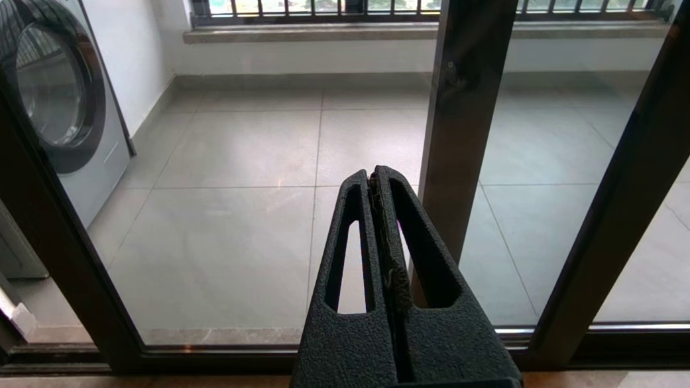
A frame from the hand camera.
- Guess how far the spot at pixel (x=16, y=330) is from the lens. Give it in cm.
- Approximately 104.6 centimeters.
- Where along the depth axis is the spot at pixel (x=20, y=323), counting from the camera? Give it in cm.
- Somewhere near 106.2 centimeters.
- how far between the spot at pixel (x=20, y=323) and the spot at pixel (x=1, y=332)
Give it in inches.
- That's roughly 2.5 inches.
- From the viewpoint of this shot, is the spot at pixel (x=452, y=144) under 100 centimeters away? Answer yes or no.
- yes
